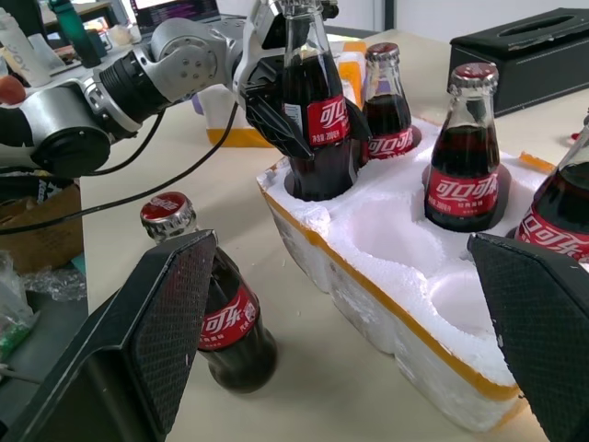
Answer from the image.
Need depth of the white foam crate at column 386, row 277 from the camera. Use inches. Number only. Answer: 8.9
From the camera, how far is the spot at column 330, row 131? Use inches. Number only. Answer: 11.0
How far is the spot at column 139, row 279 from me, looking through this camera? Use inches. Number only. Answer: 2.7
